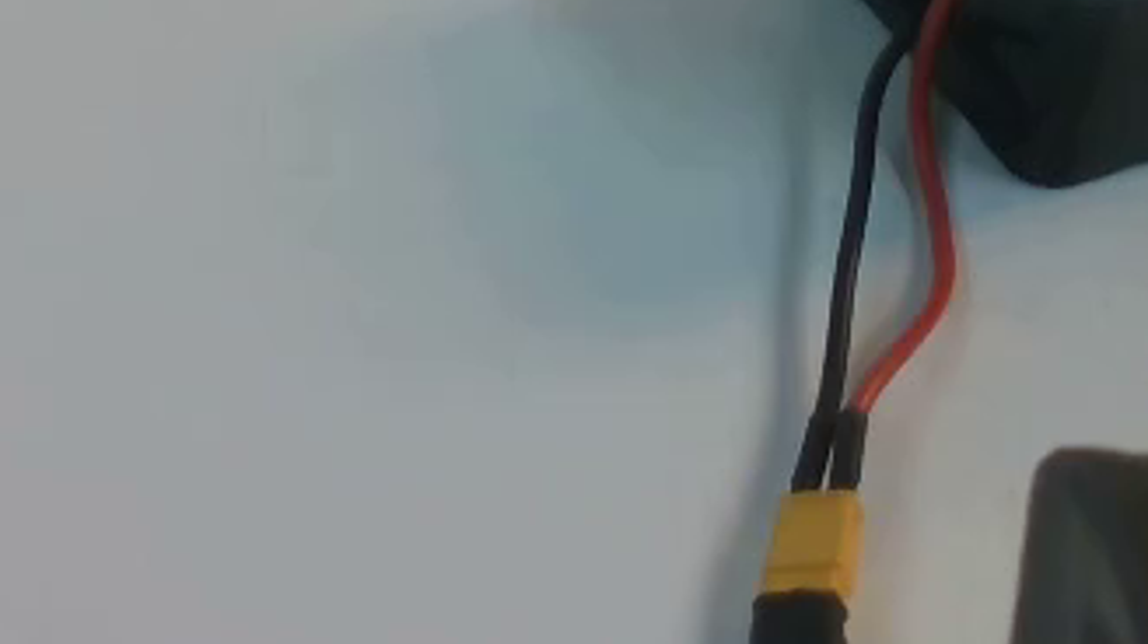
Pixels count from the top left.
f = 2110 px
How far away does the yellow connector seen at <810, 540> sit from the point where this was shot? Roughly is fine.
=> 0.26 m
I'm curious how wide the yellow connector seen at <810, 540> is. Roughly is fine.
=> 0.01 m
